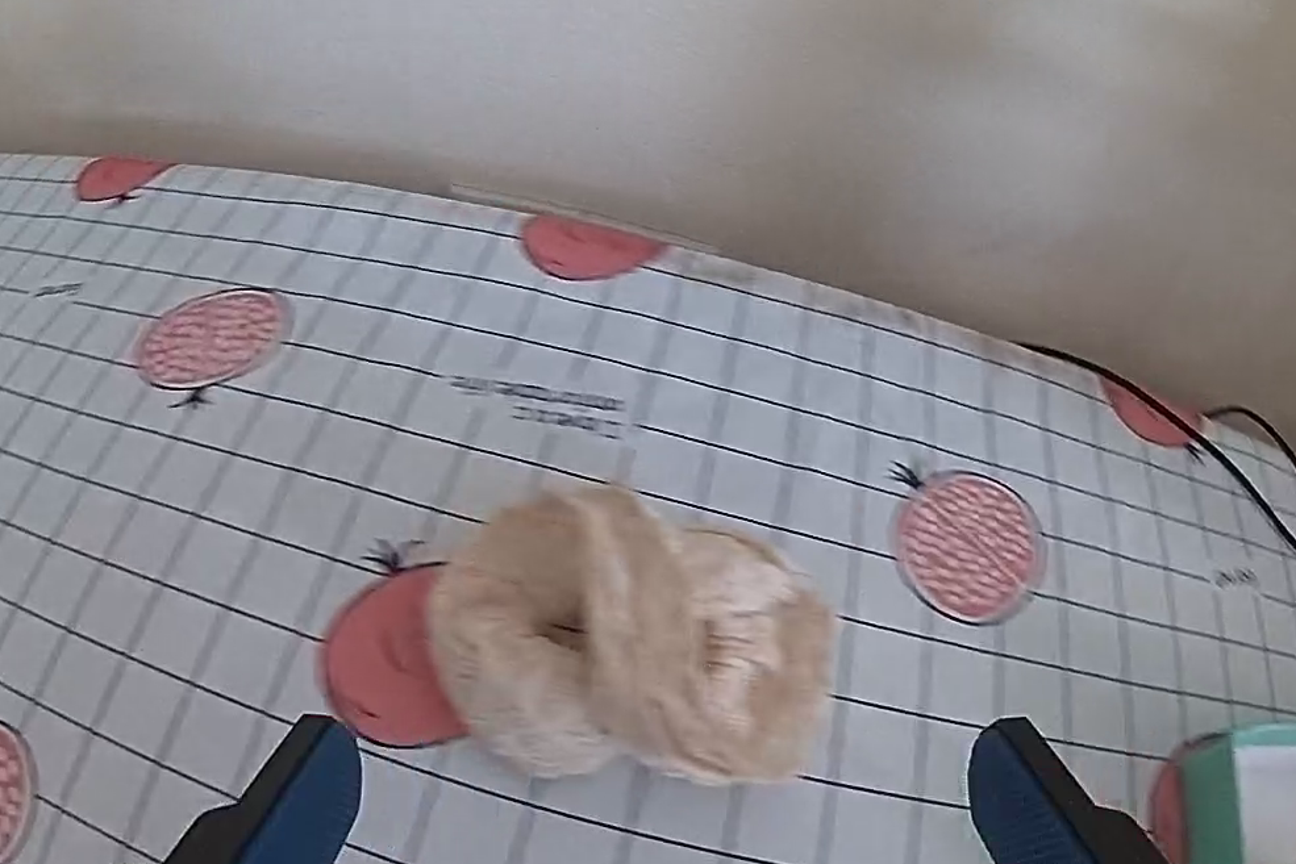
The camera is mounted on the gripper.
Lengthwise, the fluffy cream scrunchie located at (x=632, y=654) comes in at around 118 millimeters.
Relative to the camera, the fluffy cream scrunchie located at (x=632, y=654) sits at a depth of 218 millimeters.
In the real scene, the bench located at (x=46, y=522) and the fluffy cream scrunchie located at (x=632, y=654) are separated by 226 millimeters, point to point.
